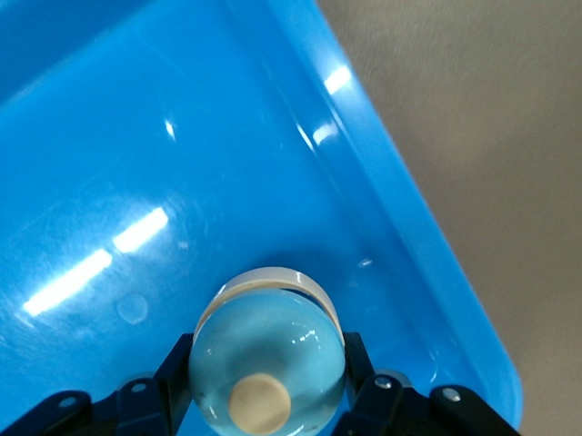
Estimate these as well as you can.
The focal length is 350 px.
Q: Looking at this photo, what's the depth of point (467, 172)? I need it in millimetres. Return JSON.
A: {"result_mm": 159}
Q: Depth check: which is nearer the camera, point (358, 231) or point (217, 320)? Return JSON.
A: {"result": "point (217, 320)"}
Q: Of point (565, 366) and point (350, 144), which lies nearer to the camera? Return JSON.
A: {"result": "point (350, 144)"}
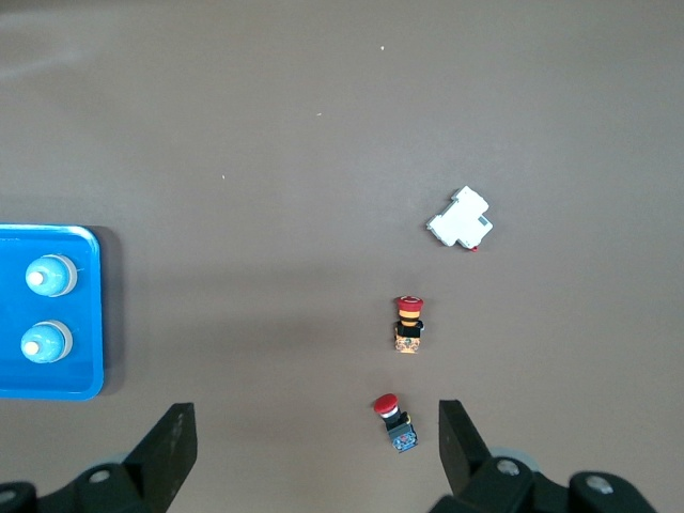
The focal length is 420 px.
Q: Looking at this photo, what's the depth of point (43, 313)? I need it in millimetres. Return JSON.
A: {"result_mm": 638}
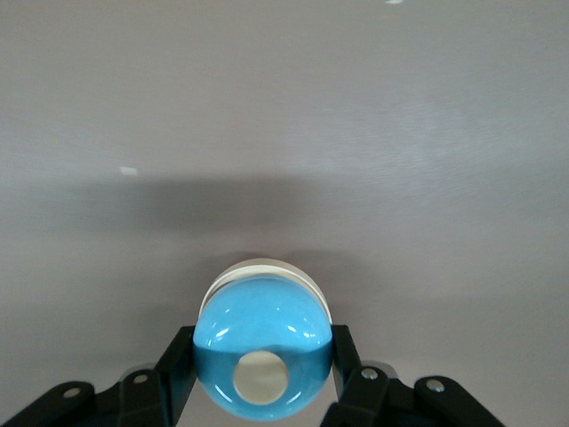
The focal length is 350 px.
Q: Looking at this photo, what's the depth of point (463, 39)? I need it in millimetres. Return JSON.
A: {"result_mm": 176}
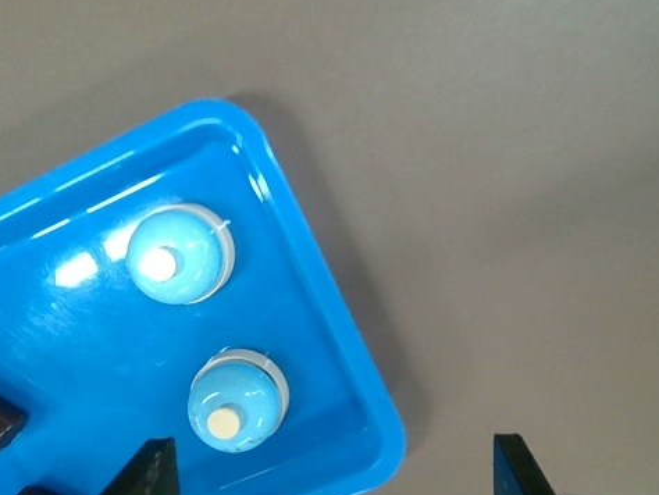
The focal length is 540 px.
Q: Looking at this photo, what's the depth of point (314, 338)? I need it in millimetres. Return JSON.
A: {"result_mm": 361}
